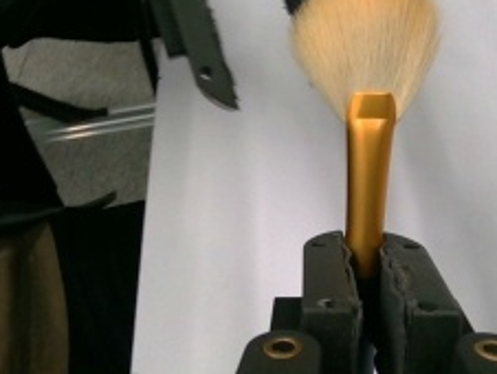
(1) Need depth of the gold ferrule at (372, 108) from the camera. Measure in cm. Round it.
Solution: 9
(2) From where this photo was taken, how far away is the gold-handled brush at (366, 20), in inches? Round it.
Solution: 3
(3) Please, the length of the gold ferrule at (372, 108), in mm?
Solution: 36
